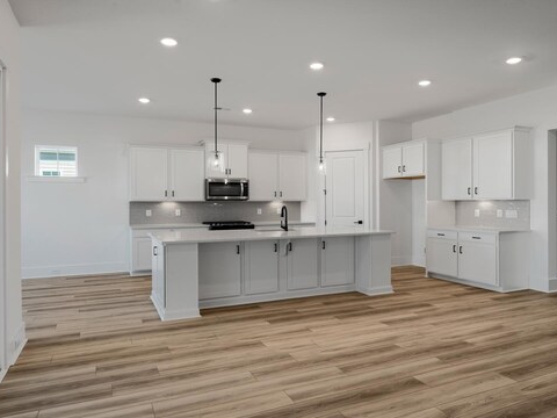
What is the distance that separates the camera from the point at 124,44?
420 centimetres

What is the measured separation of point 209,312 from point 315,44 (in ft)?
9.97

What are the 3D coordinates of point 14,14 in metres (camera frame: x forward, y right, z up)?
(3.52, -2.16, 1.59)

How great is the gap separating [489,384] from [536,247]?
3766 millimetres

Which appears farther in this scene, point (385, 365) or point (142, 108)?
point (142, 108)

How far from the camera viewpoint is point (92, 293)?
5.80 m

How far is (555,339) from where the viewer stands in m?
3.74

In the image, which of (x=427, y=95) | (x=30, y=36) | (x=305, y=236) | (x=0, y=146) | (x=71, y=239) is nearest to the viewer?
(x=0, y=146)

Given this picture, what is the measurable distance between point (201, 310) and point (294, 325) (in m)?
1.18

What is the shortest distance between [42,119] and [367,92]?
5.25m

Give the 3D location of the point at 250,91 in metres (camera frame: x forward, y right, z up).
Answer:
(5.84, -0.39, 1.62)

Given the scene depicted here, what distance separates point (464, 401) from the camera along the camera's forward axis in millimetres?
2606

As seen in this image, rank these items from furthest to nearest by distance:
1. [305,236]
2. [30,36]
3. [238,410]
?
[305,236] → [30,36] → [238,410]

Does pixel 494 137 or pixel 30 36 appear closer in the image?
pixel 30 36

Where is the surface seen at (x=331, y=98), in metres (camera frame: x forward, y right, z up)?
(6.19, 0.78, 1.62)

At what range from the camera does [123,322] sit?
442 centimetres

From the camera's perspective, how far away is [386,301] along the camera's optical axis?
520 cm

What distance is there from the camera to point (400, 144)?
7.37 metres

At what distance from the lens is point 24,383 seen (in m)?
2.93

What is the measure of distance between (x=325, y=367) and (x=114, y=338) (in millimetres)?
1994

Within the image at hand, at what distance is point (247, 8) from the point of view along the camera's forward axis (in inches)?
134

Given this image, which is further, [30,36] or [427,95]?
[427,95]

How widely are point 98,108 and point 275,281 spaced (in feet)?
13.6
